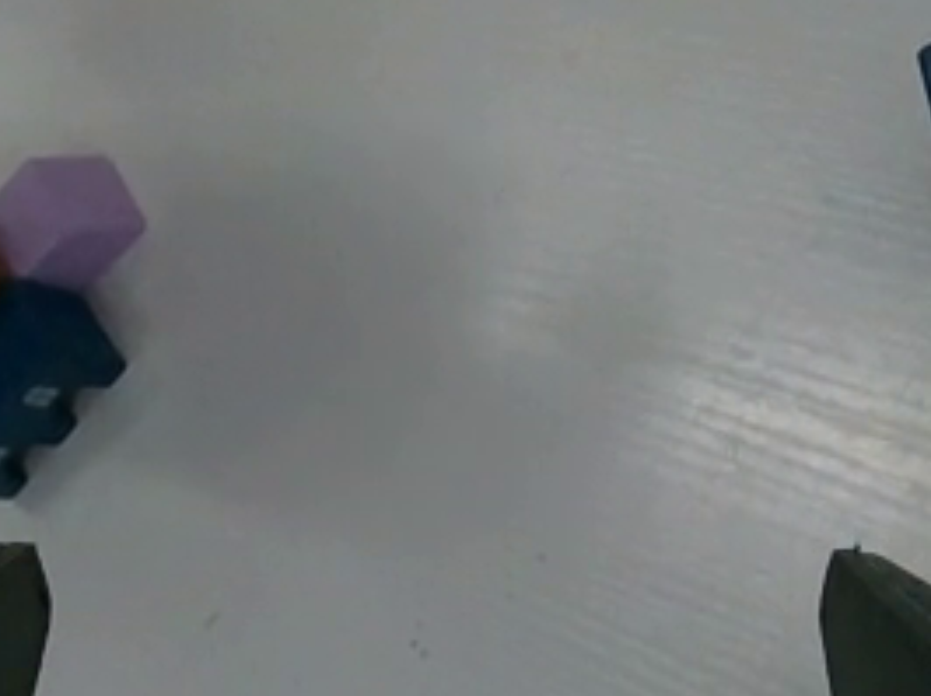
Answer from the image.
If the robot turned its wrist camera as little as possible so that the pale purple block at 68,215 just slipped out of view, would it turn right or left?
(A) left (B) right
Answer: B
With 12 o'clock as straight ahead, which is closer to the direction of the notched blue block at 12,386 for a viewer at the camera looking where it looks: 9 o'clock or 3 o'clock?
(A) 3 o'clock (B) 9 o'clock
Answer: B
